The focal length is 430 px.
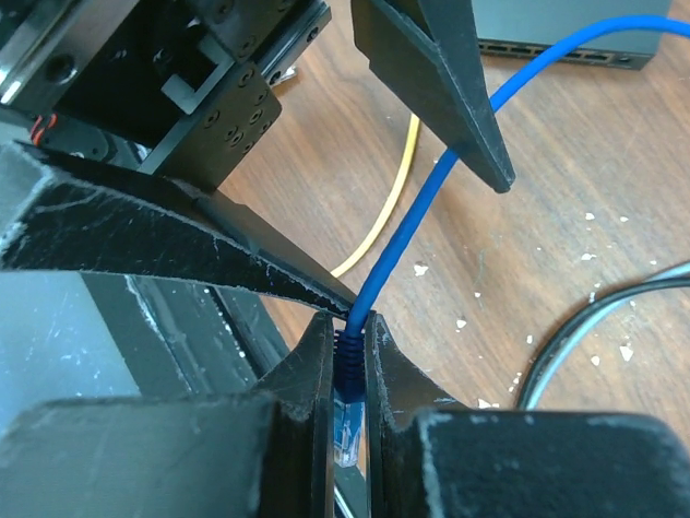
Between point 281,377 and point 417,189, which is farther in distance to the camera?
point 417,189

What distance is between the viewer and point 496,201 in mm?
287

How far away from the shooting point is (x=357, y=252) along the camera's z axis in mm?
315

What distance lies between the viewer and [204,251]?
0.346 ft

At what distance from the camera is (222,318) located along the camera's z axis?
0.359 metres

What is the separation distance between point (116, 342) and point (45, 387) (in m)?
0.103

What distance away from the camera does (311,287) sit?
0.132 metres

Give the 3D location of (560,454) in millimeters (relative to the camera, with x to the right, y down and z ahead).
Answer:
(16, 14, 31)

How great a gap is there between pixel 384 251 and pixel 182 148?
7.1cm

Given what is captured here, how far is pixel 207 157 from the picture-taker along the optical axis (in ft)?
0.457

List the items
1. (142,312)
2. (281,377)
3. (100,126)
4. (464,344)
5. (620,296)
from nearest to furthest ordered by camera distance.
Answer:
(281,377) < (100,126) < (620,296) < (464,344) < (142,312)

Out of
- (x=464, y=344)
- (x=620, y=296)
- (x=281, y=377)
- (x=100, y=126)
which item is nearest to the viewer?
(x=281, y=377)

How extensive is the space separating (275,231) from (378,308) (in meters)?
0.182

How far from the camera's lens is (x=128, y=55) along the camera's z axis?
10.1 cm

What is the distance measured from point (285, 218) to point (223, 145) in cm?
19.6

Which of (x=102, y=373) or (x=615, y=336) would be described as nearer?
(x=615, y=336)

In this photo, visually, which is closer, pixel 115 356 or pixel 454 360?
pixel 454 360

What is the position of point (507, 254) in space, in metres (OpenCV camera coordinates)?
(0.109, -0.003, 0.287)

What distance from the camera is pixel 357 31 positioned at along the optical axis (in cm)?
13.7

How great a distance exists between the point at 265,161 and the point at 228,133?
20.6 centimetres

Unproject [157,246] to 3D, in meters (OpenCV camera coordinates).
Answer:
(-0.041, -0.003, 0.095)

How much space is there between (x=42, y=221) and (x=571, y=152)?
0.286 m

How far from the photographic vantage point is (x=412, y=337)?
1.019 feet
